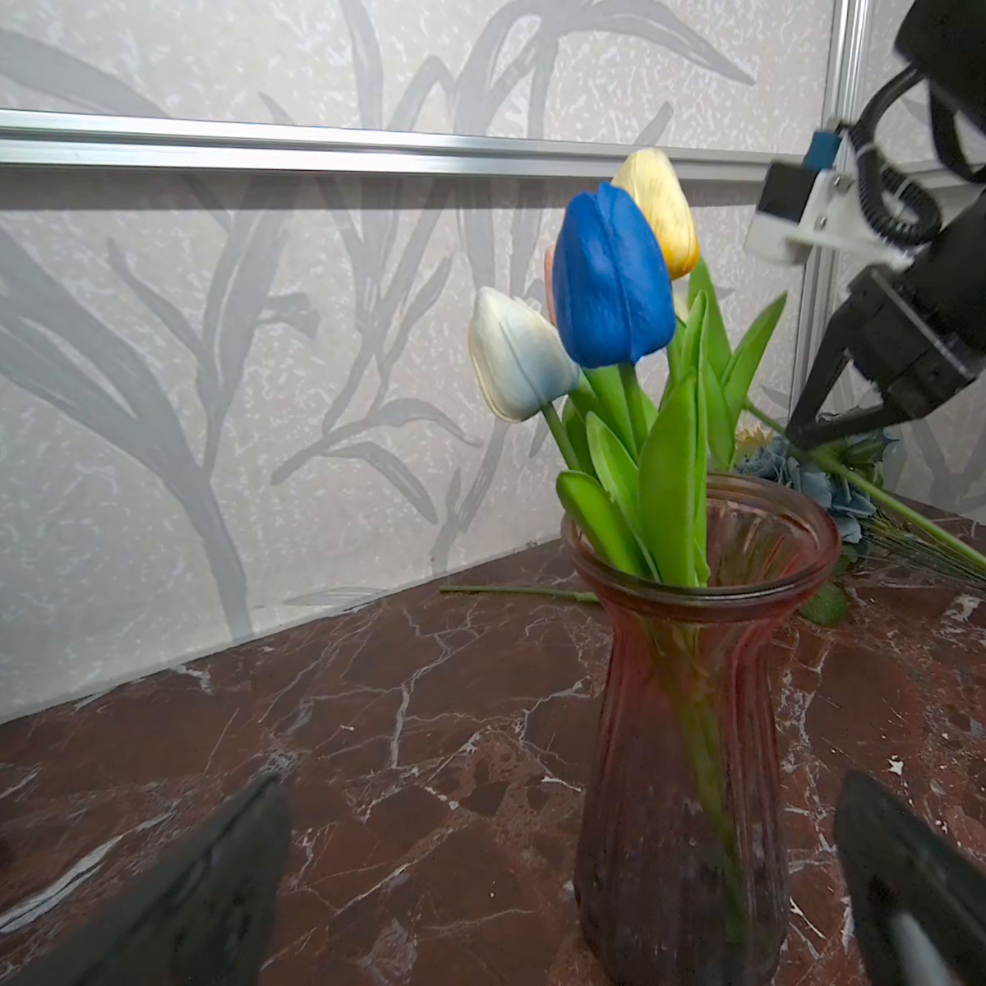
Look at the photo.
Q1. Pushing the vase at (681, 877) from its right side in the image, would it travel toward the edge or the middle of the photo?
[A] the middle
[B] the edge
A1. A

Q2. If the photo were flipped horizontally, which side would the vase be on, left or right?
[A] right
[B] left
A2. B

